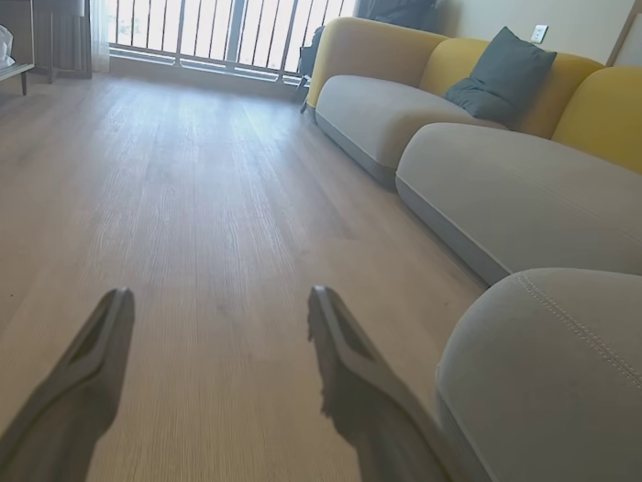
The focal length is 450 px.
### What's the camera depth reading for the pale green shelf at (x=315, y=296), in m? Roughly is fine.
Not in frame.

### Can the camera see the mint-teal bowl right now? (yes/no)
No.

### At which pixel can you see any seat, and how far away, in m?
(x=575, y=388), 0.55 metres

